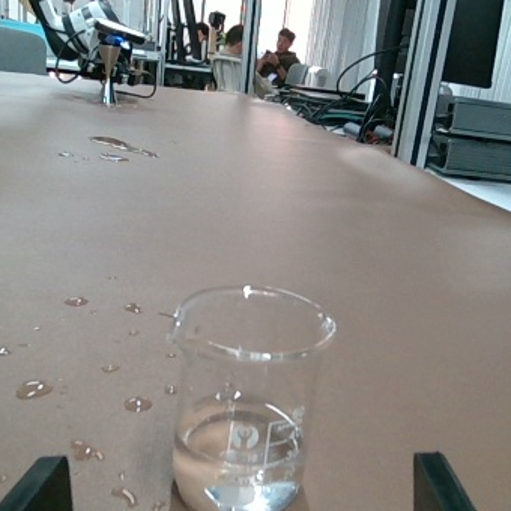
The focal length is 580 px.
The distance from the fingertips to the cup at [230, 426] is 1.5 centimetres.
